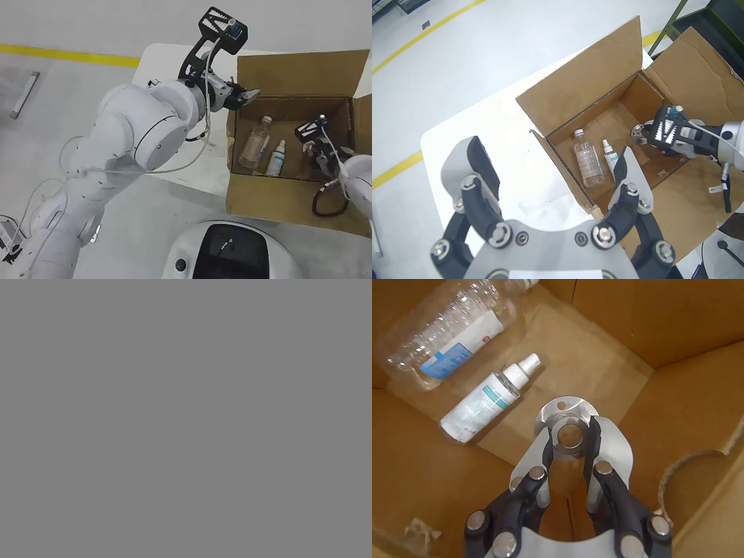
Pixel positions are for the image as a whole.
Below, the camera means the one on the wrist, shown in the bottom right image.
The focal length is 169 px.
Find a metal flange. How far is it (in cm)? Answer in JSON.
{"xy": [578, 408], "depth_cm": 13.3}
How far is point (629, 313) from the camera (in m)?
0.160
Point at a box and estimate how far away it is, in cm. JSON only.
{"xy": [704, 357], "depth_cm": 14.5}
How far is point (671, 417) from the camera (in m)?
0.153
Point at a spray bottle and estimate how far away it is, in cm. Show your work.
Pixel: (483, 403)
Edge pixels: (450, 436), (537, 355)
Size in the image = sqrt((537 - 450)^2 + (436 - 355)^2) = 119 px
True size ≈ 13.7 cm
Distance from the camera = focal length * true size / size in the image = 169 * 13.7 / 119 = 19.5 cm
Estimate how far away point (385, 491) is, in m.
0.102
